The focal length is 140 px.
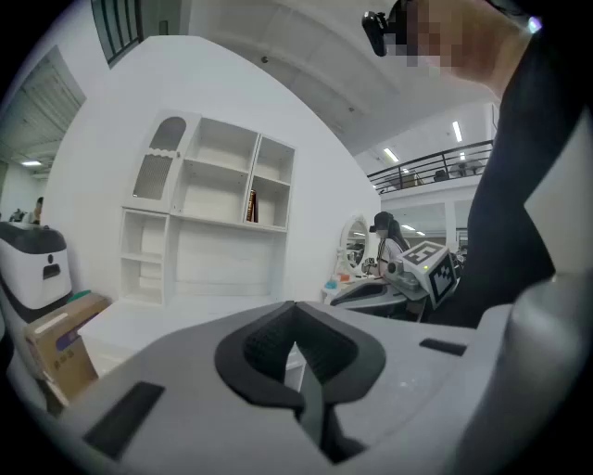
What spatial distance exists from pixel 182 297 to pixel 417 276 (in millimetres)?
1132

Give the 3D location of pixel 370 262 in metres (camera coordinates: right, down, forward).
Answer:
(0.649, 0.235, 1.131)

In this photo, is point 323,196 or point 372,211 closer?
point 323,196

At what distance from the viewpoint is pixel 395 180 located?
3580 mm

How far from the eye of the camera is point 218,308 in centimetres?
71.0

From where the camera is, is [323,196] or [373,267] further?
[323,196]

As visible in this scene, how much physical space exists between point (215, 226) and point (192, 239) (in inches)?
7.36

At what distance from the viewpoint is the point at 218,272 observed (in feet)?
2.989

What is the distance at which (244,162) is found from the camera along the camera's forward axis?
1011 mm

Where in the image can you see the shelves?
(213, 214)

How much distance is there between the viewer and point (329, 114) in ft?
12.704

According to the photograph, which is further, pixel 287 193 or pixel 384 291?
pixel 287 193

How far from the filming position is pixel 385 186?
3.936 metres

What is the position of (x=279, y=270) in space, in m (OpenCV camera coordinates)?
(-0.117, 0.245, 0.952)

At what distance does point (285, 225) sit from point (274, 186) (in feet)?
1.002

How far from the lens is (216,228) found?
0.922 m

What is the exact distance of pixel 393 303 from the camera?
0.153m

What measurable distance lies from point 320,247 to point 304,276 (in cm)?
32.1
